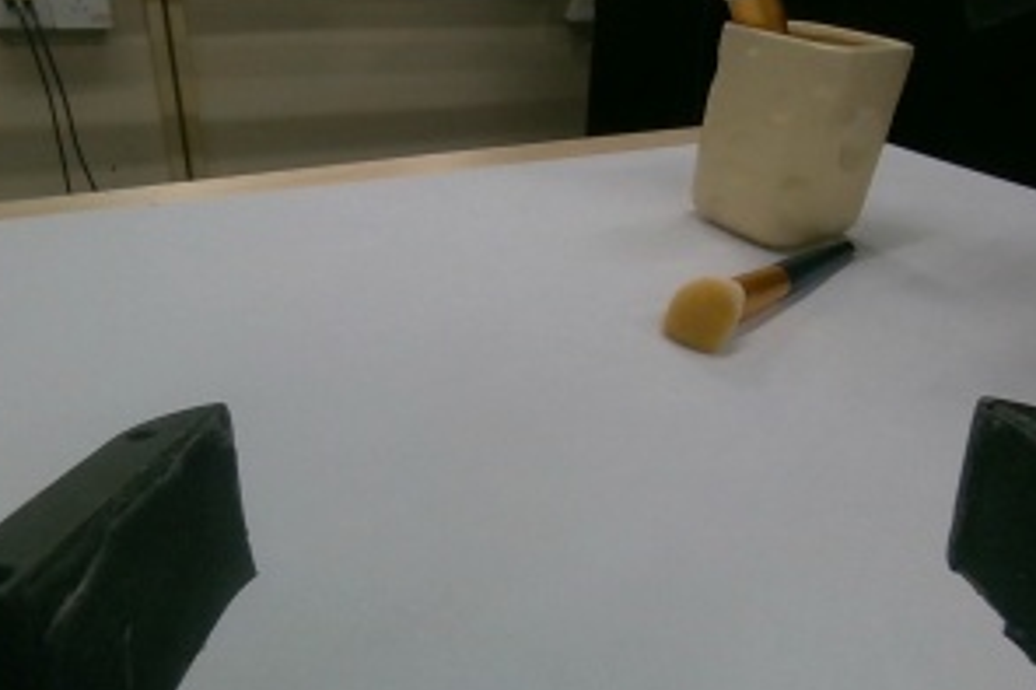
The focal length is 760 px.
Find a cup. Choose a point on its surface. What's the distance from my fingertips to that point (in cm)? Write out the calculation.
Where the fingertips would meet: at (587, 432), depth: about 11.4 cm
Cup: at (799, 127), depth: about 38.9 cm
Ahead = object depth - fingertip depth = 38.9 - 11.4 = 27.5 cm
Right of the fingertips: about 13.3 cm
Down from the fingertips: about -13.8 cm
Distance = sqrt(ahead^2 + right^2 + down^2) = sqrt(27.5^2 + 13.3^2 + (-13.8)^2) = 33.5 cm
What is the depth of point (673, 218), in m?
0.459
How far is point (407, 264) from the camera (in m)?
0.371
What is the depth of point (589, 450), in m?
0.258
